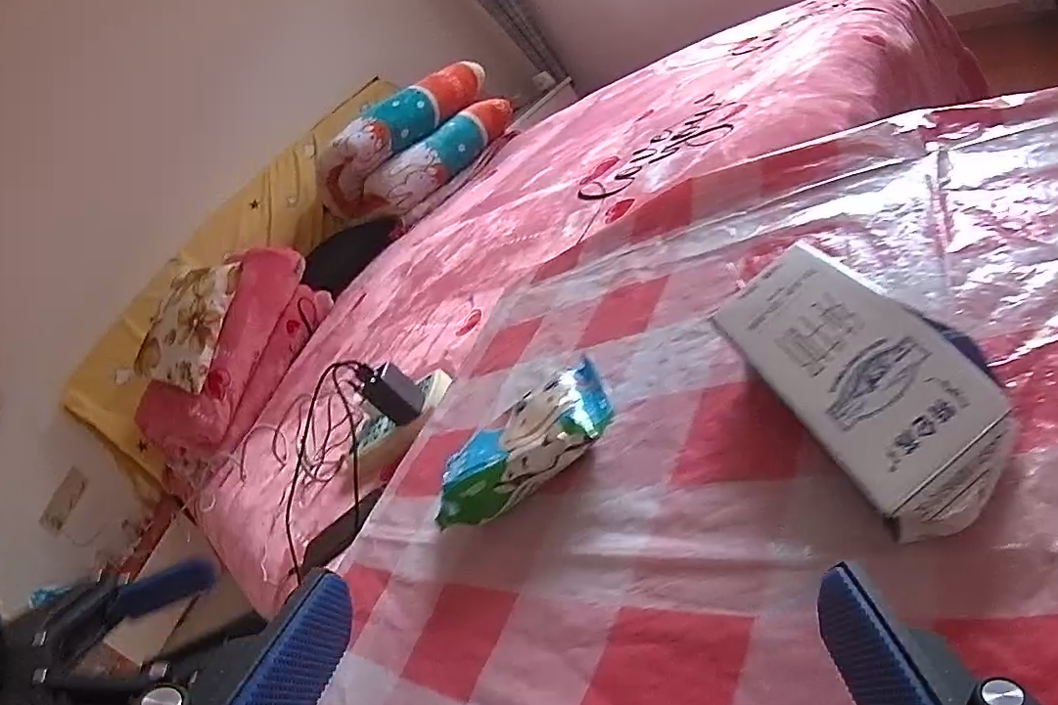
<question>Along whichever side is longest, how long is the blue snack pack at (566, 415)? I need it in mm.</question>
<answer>From one end to the other, the blue snack pack at (566, 415) is roughly 103 mm.</answer>
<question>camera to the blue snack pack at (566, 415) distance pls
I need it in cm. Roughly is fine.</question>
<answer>The distance between the lens and the blue snack pack at (566, 415) is 28 cm.</answer>
